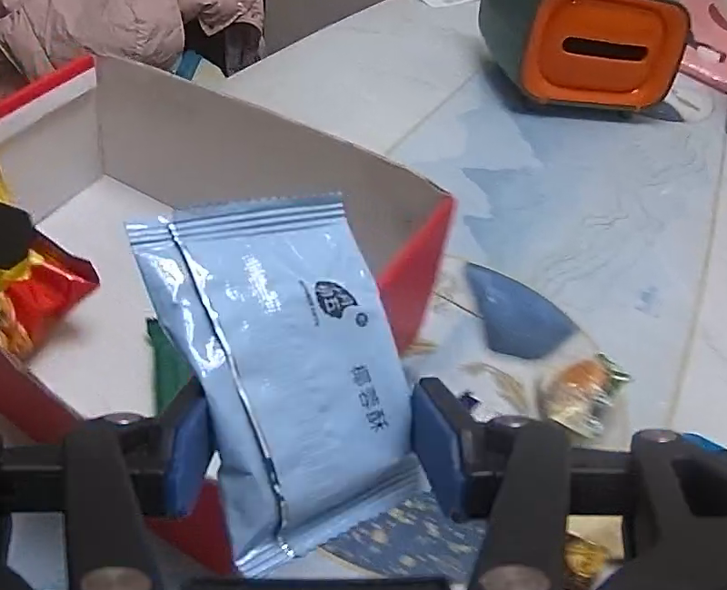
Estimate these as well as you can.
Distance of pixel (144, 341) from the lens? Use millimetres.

around 395 millimetres

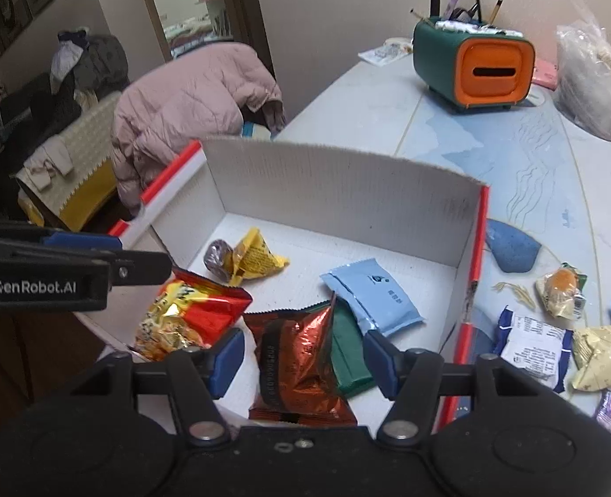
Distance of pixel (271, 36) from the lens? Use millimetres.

around 1034 millimetres

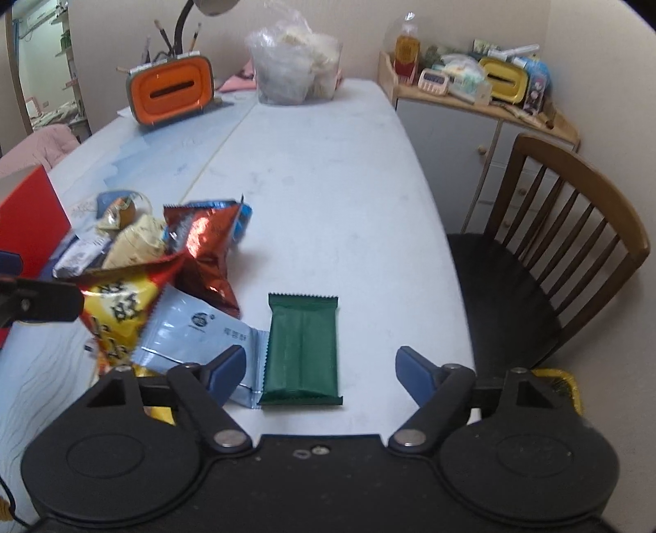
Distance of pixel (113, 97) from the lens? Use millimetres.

around 878 millimetres

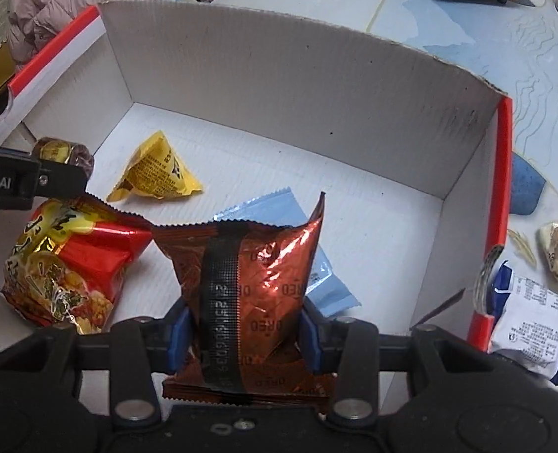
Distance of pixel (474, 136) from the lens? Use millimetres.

around 190 millimetres

